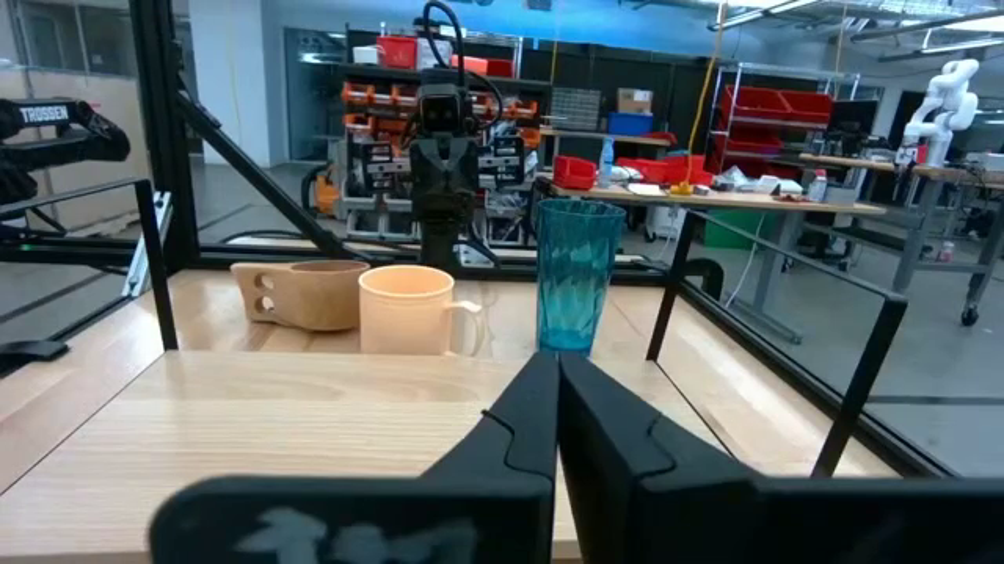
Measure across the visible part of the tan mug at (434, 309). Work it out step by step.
True size ≈ 10.4 cm
Edge pixels: (361, 308), (480, 310)
Size in pixels = √((480 − 361)² + (310 − 308)²) = 119 px
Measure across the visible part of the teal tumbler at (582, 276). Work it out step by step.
True size ≈ 7.1 cm
Edge pixels: (538, 273), (608, 278)
Size in pixels = √((608 − 538)² + (278 − 273)²) = 70 px
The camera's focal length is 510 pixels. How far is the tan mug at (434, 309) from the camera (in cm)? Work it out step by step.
Distance = focal length × true size / size in pixels = 510 × 10.4 / 119 = 44.6 cm
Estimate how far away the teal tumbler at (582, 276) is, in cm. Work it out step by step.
Distance = focal length × true size / size in pixels = 510 × 7.1 / 70 = 51.7 cm
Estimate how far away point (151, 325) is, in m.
0.536
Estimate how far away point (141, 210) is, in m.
0.363
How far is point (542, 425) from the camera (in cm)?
7.1
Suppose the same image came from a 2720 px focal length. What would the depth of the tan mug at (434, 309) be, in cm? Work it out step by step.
Distance = focal length × true size / size in pixels = 2720 × 10.4 / 119 = 237.7 cm
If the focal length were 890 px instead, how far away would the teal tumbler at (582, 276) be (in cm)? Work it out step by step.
Distance = focal length × true size / size in pixels = 890 × 7.1 / 70 = 90.3 cm
